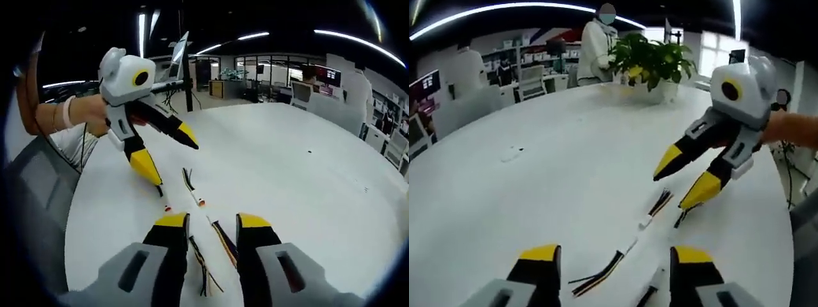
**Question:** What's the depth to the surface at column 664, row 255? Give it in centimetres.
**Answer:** 15.5 centimetres

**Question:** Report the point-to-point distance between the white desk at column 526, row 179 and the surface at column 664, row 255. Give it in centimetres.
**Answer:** 25.1 centimetres

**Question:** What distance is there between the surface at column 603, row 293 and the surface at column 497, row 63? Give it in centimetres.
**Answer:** 502.8 centimetres

